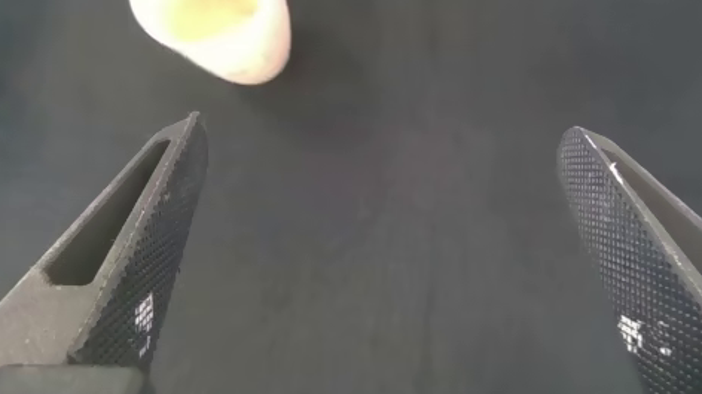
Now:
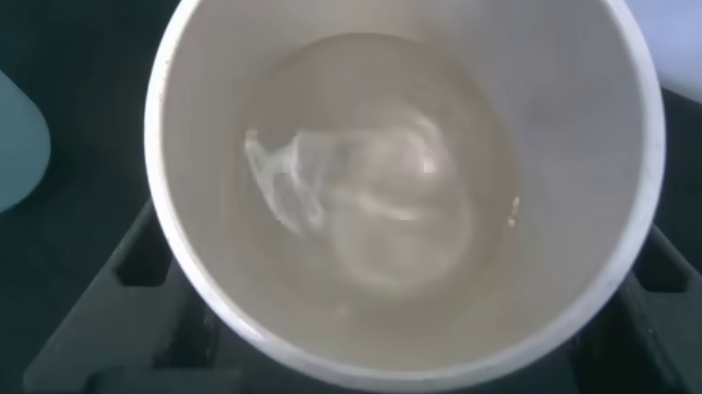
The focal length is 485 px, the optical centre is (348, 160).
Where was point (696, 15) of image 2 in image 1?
out of view
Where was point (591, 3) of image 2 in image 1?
out of view
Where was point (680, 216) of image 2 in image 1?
out of view
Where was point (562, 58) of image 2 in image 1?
out of view
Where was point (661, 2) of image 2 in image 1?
out of view
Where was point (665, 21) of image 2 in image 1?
out of view
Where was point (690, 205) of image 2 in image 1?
out of view
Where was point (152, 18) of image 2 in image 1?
out of view
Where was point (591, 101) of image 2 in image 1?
out of view
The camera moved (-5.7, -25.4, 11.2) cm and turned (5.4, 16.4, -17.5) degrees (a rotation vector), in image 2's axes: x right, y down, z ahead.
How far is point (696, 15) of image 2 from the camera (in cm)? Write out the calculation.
In image 1: out of view, so can't triangulate
Estimated depth ≈ 30.0 cm
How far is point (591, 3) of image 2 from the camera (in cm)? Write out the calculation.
In image 1: out of view, so can't triangulate
Estimated depth ≈ 7.8 cm
